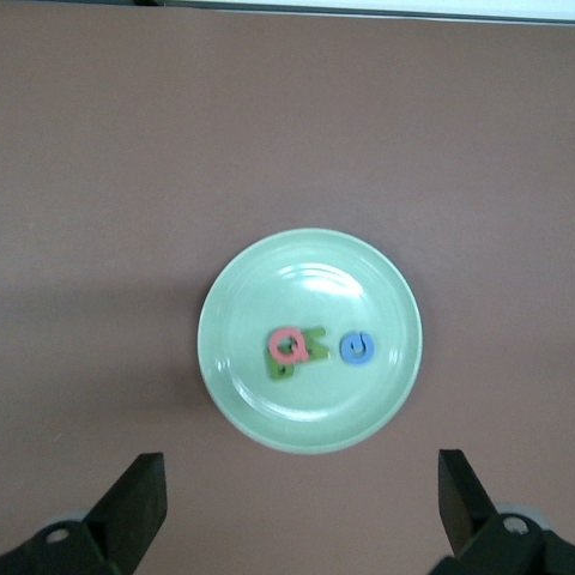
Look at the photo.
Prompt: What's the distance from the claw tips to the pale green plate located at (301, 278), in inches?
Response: 10.5 in

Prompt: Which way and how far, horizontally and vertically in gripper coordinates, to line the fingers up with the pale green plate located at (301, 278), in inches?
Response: left: 0.6 in / up: 1.6 in

